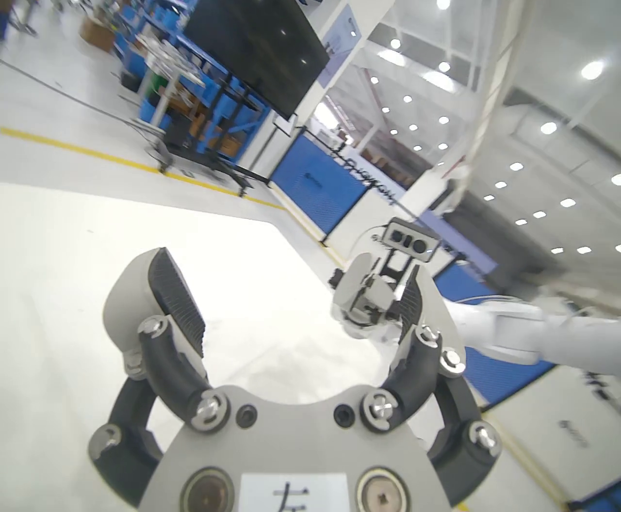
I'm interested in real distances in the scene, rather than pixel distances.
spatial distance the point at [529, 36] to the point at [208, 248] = 5.26 metres
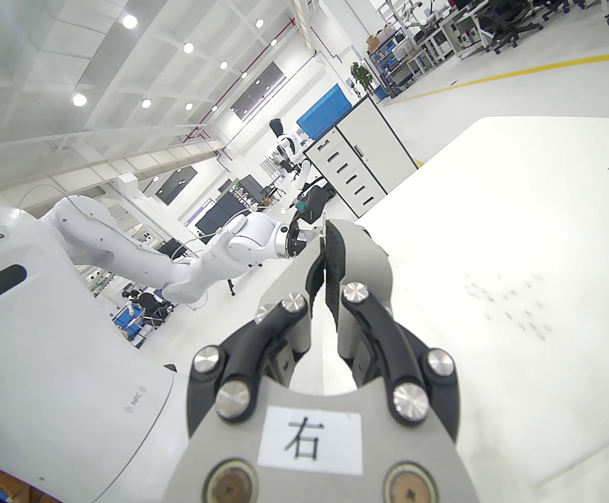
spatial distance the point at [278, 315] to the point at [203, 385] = 0.03 metres
